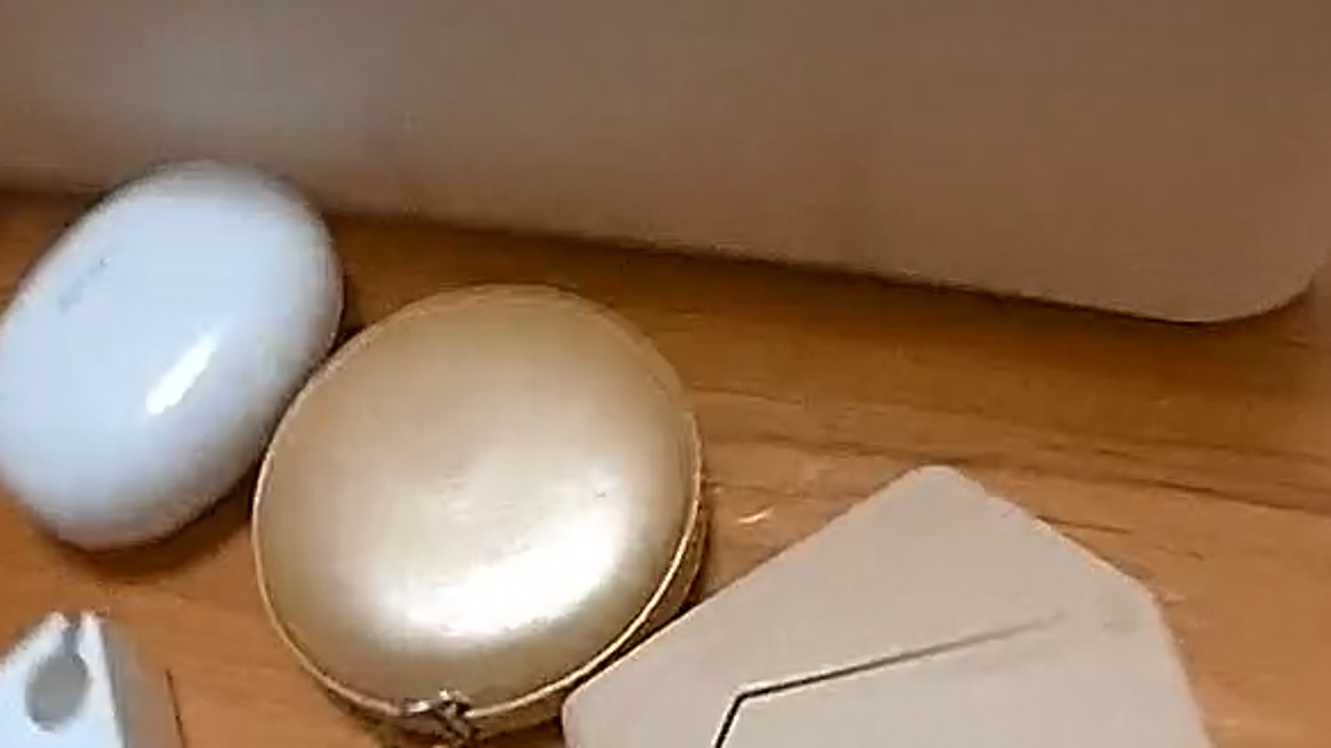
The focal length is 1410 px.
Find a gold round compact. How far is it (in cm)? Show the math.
Position in the image: (475, 500)
Edge pixels: (299, 663), (655, 350)
Size in pixels = sqrt((655 - 299)^2 + (663 - 350)^2) = 474 px
Actual size ≈ 5.4 cm
Distance = focal length * actual size / size in pixels = 1410 * 5.4 / 474 = 16.1 cm
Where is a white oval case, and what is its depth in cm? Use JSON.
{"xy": [160, 352], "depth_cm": 15.7}
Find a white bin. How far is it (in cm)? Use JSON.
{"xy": [573, 12], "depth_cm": 13.7}
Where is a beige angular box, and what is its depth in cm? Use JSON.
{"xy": [894, 742], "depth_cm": 12.9}
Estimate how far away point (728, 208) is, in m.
0.17
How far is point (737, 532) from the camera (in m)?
0.17
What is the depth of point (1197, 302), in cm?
16.5
